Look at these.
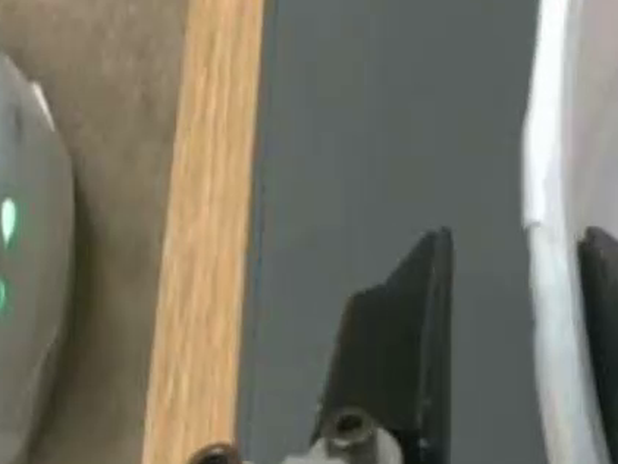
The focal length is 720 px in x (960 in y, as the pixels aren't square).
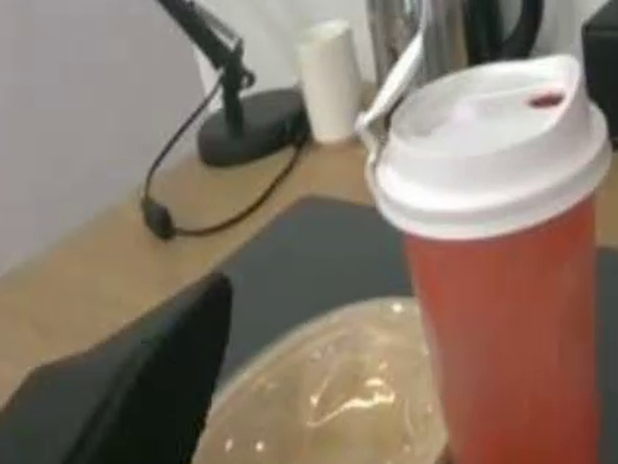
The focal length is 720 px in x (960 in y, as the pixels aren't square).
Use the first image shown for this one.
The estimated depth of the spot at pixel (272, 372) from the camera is 7.7 inches.
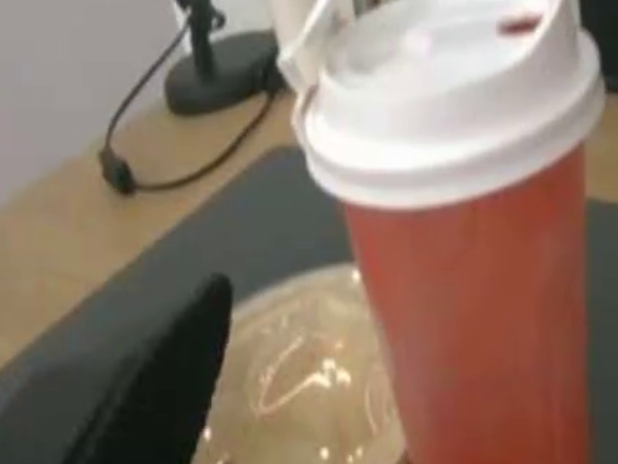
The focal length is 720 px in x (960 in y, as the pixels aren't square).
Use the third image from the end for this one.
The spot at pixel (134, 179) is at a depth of 42.8 inches.
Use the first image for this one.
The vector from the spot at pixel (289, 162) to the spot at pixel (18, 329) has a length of 29.7 inches.
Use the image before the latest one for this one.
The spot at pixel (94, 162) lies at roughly 52.1 inches from the camera.
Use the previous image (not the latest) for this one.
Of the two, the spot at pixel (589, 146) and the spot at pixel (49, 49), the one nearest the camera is the spot at pixel (589, 146).
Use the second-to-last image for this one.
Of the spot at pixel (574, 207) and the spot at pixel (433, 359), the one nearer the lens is the spot at pixel (574, 207).
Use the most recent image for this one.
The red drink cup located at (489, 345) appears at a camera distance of 7.8 inches.
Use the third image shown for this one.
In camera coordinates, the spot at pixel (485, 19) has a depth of 8.1 inches.
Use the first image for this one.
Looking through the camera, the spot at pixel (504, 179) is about 7.8 inches away.
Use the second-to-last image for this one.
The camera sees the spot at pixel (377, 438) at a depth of 15.8 inches.
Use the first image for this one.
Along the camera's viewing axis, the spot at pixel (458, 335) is 7.5 inches out.
